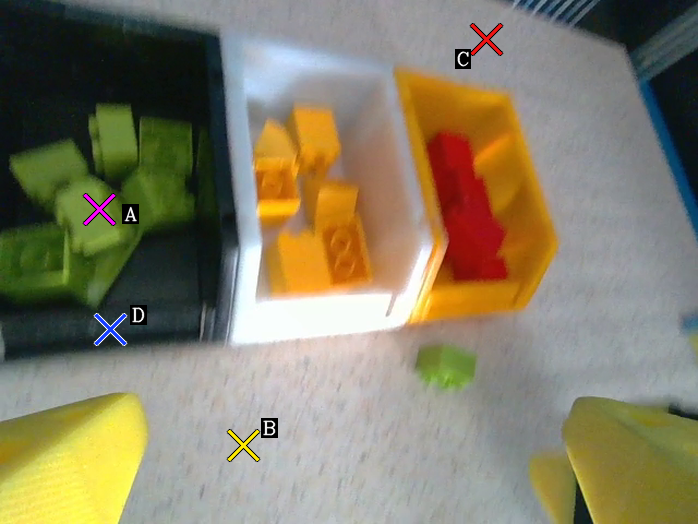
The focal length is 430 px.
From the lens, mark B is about 0.257 metres away.
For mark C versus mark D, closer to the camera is mark D.
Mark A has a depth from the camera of 0.224 metres.
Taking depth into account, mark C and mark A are 0.483 metres apart.
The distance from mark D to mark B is 0.106 metres.
